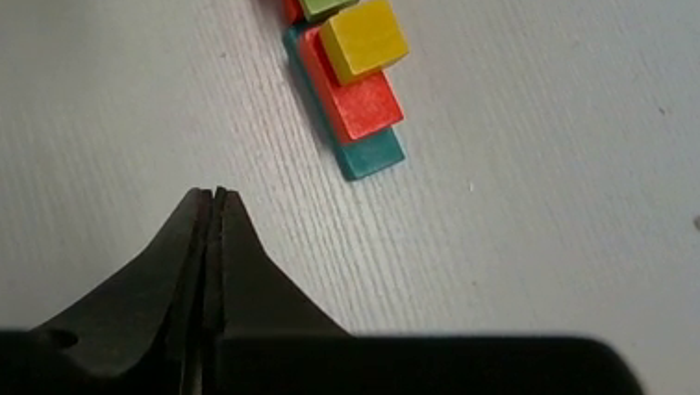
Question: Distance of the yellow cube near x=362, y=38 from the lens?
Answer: Maybe 0.277 metres.

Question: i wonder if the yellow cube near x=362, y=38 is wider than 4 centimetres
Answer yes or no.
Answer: no

